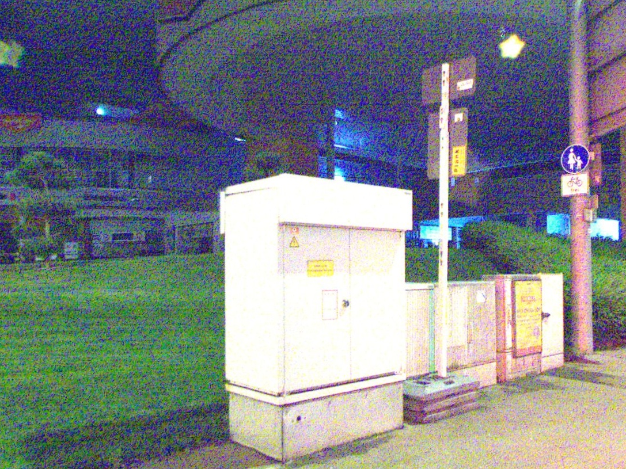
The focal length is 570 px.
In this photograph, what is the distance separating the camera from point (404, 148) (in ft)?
166

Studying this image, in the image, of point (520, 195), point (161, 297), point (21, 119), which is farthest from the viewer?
point (21, 119)

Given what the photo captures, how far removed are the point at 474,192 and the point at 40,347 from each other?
46.1 metres

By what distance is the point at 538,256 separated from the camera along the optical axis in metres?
11.7

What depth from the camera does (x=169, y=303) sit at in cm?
833

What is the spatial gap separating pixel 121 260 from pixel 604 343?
33.0 feet

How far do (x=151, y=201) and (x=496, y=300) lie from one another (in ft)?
156

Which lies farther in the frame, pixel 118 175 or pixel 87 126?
pixel 118 175

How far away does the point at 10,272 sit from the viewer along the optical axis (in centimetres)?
1189

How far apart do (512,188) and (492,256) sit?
33.2 metres

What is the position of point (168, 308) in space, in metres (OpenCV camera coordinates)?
(-1.97, 0.98, 7.92)

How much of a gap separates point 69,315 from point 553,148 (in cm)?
5017

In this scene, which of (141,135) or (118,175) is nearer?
(141,135)

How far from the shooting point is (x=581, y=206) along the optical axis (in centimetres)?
4958

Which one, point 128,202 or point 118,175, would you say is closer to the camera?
point 128,202

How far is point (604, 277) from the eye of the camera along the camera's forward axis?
9571mm

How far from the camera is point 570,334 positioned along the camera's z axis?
8609 mm

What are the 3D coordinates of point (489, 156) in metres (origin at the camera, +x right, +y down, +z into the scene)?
(16.78, -7.16, 53.73)

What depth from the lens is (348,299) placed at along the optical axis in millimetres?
4202

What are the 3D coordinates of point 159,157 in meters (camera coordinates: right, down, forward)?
(-15.40, -7.35, 58.87)

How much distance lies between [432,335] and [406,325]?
904 millimetres

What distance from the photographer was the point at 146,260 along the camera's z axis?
1290 cm

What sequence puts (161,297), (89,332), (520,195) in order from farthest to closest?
(520,195)
(161,297)
(89,332)
